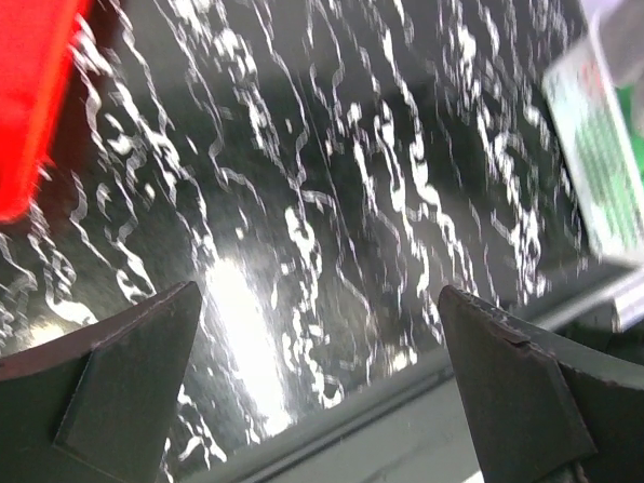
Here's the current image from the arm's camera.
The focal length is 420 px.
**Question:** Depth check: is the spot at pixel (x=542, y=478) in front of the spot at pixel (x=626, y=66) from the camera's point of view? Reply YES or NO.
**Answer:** YES.

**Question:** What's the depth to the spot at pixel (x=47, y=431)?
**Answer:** About 2.7 inches.

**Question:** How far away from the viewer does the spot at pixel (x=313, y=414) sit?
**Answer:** About 16.8 inches.

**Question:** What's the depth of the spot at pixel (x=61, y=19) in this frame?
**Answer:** About 11.7 inches.

